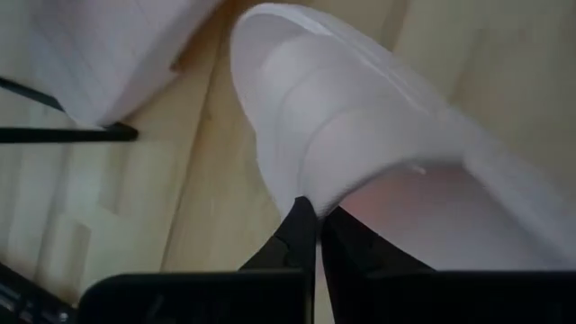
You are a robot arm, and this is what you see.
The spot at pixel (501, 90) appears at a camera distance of 214 mm.
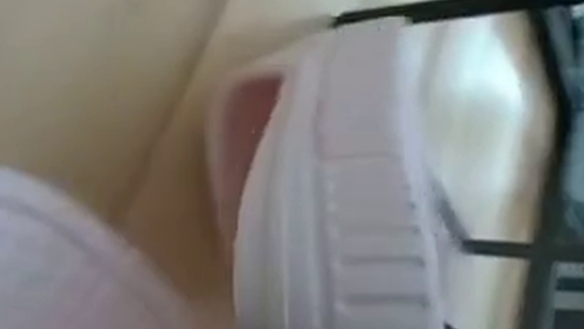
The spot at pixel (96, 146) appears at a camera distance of 187 mm.
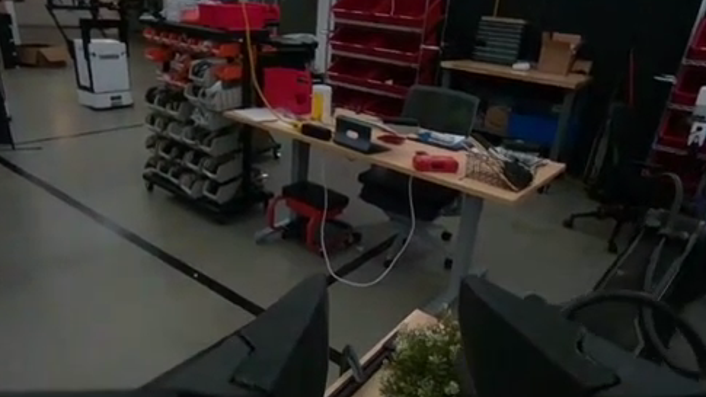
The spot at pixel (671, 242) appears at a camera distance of 428 mm.
